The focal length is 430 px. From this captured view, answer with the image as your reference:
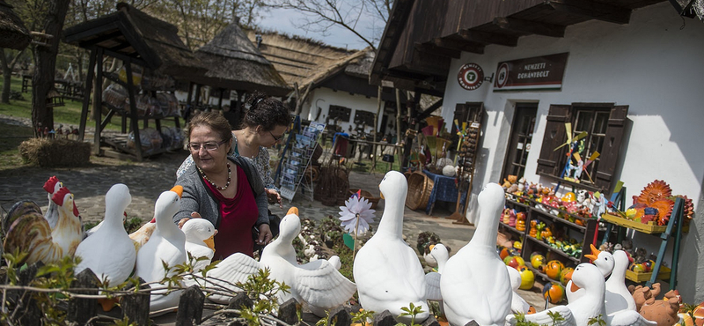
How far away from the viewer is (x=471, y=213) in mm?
7551

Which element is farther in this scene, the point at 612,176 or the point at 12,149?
the point at 12,149

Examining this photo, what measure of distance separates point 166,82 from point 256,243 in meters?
9.13

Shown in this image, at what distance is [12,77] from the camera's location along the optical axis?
4209 cm

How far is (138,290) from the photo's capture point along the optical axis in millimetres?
1161

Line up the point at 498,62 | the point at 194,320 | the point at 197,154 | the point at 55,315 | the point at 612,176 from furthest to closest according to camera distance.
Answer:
the point at 498,62 > the point at 612,176 > the point at 197,154 > the point at 194,320 > the point at 55,315

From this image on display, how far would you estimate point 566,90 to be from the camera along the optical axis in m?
5.62

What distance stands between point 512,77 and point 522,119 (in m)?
0.66

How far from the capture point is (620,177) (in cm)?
467

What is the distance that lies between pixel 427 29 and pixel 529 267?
4494 mm

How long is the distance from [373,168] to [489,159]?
646cm

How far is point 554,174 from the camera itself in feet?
18.2

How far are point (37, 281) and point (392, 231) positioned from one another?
1.13 metres

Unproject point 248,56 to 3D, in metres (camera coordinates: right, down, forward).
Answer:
(-3.53, -3.62, 14.84)

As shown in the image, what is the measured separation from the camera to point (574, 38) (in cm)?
557

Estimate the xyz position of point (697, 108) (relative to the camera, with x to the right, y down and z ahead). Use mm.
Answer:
(3141, -492, 3947)

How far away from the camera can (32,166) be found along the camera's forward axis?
23.7 ft

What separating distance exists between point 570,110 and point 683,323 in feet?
12.9

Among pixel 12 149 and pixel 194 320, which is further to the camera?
pixel 12 149

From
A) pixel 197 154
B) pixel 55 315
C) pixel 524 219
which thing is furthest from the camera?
pixel 524 219

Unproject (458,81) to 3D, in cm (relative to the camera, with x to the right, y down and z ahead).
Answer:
(184, -140, 748)

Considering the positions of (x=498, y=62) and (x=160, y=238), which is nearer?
(x=160, y=238)

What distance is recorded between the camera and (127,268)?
133 centimetres
